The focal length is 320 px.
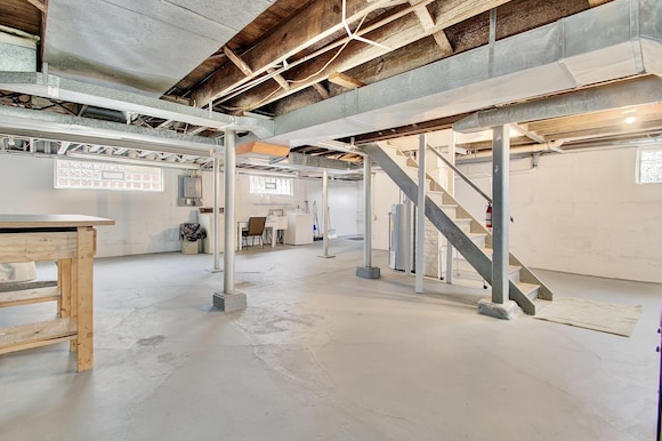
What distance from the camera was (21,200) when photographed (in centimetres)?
589

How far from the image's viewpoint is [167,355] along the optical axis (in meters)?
2.33

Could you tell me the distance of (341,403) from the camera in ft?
5.95

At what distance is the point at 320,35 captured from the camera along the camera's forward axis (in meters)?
1.80

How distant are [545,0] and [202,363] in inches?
121

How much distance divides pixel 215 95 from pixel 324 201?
172 inches

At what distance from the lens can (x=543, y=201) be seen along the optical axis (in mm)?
6030

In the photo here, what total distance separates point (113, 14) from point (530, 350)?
3455mm

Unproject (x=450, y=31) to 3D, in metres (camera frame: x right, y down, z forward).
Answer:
(0.78, -1.24, 2.08)

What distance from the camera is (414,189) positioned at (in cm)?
450

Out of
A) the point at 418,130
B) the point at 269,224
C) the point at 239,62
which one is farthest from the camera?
the point at 269,224

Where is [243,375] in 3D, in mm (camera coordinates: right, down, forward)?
(-579, 1017, 2093)

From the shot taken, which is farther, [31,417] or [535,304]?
[535,304]

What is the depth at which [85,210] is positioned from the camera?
653cm

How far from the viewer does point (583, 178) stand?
221 inches

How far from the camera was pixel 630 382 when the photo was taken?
215 centimetres

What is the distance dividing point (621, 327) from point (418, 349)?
2089mm

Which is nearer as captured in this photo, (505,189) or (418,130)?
(505,189)

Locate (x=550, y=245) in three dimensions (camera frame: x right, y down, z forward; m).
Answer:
(3.98, 0.44, 5.96)

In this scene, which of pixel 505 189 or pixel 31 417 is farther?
pixel 505 189

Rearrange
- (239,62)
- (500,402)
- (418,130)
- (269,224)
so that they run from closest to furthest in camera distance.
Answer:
(500,402), (239,62), (418,130), (269,224)

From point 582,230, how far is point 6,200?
10508 mm

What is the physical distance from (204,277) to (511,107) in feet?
15.1
